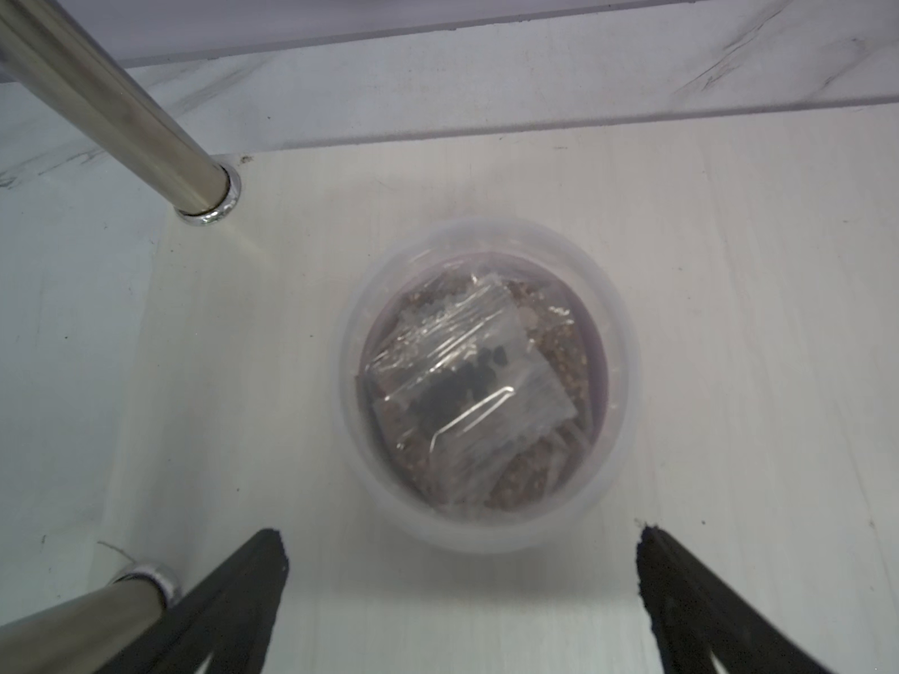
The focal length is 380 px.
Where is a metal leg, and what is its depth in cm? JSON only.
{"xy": [107, 100], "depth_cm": 12.2}
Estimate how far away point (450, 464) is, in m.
0.084
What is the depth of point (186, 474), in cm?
14.2
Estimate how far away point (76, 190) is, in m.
0.263
